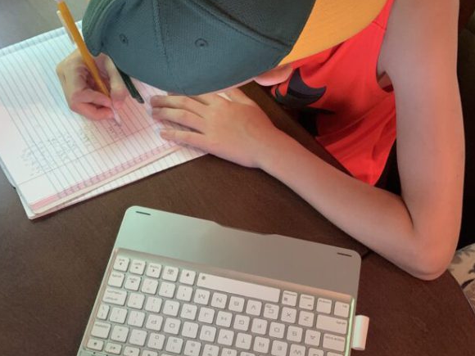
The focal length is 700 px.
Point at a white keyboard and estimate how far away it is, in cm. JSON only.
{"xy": [222, 326], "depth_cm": 61.0}
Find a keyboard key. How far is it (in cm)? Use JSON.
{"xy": [238, 287], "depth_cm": 62.6}
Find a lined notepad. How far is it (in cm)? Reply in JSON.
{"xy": [55, 131], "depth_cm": 69.3}
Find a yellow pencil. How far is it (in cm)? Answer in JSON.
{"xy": [80, 45], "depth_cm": 67.0}
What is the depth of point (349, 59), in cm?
75.1
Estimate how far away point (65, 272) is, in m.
0.629
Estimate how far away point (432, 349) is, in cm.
61.1
